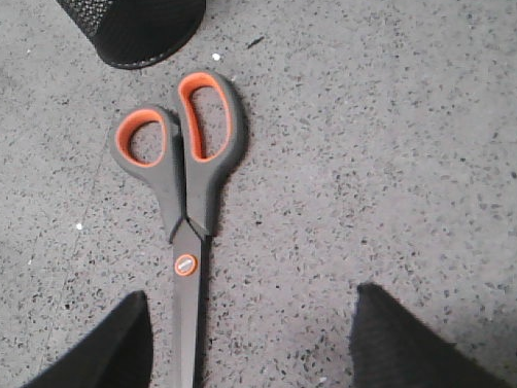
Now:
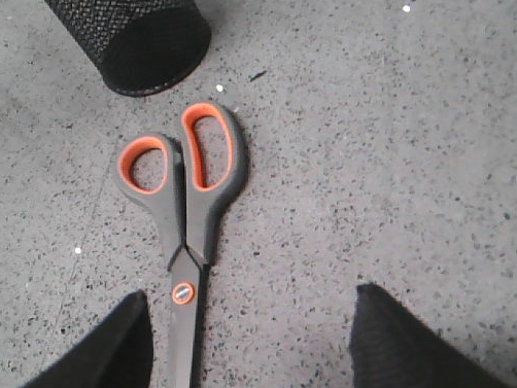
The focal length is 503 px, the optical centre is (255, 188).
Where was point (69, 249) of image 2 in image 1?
[70, 225]
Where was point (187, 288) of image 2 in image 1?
[190, 260]
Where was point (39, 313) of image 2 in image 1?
[43, 289]
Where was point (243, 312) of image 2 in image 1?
[247, 281]
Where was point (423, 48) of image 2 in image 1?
[425, 7]
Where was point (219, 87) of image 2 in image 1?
[216, 56]
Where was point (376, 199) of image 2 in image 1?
[379, 163]
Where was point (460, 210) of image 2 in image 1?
[466, 171]
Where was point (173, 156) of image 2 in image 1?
[171, 129]
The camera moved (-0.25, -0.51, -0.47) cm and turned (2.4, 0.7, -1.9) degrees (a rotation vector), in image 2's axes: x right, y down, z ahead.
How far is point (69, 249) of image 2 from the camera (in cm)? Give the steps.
Match in image 1: (70, 225)
Lens distortion: small
Corrected for the turn = (70, 225) rotated by (-2.4, -0.7, 1.9) degrees = (61, 240)
Shift in y = 240 - 249 = -9 px, too small to triangulate
Depth ≈ 28.5 cm
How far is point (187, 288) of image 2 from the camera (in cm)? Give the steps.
Match in image 1: (190, 260)
Lens distortion: small
Corrected for the turn = (190, 260) rotated by (-2.4, -0.7, 1.9) degrees = (181, 279)
Shift in y = 279 - 288 = -9 px, too small to triangulate
Depth ≈ 24.1 cm
